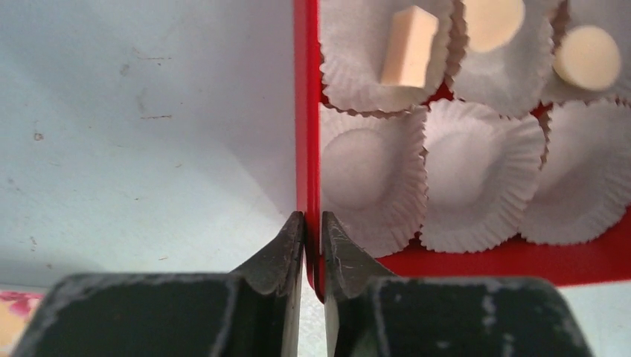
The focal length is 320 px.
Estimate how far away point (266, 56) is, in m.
0.163
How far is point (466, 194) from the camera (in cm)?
18.9
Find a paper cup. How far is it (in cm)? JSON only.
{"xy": [485, 148], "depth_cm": 18.4}
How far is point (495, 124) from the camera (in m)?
0.179
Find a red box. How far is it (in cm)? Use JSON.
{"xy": [594, 262], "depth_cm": 17.9}
